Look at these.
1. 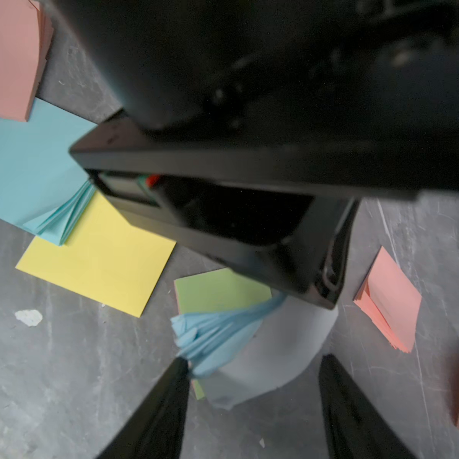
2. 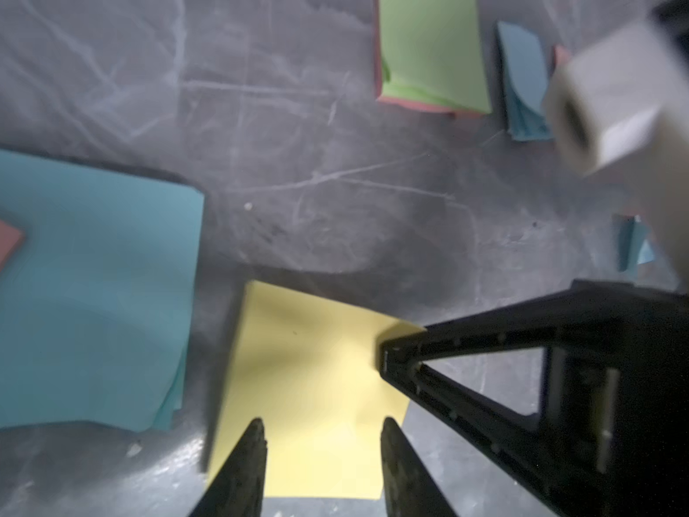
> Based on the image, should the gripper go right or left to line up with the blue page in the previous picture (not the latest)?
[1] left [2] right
[1] left
